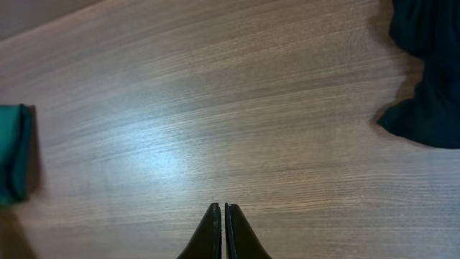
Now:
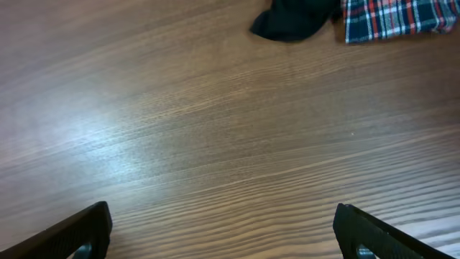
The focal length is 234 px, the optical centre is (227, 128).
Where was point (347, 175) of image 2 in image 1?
out of view
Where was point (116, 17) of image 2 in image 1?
[202, 79]
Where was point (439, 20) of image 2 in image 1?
out of view
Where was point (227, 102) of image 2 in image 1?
[334, 209]
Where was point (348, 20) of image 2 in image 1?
out of view
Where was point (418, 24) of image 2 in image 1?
out of view
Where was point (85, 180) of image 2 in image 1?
out of view
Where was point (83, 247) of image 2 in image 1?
on the gripper
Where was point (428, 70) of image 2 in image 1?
out of view
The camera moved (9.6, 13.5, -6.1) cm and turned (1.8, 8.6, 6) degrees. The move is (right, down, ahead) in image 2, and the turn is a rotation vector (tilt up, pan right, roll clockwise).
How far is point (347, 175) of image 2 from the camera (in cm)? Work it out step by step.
Same point in image 1: out of view, so can't triangulate
Depth ≈ 32.3 cm
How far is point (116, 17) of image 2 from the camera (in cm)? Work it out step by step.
Same point in image 1: (202, 79)
Lens distortion: small
With the camera's turn undone = (202, 79) rotated by (-1.8, -8.6, -6) degrees = (161, 90)
Shift in y = 90 − 17 = 73 px
Pixels from centre = 90 − 128 = -38 px
Depth = (focal length × move down − pixels from centre × move ahead) / shift = (234 × 13.5 − (-38) × (-6.1)) / 73 = (3159 − 231.8) / 73 = 2927.2 / 73 = 40.1 cm
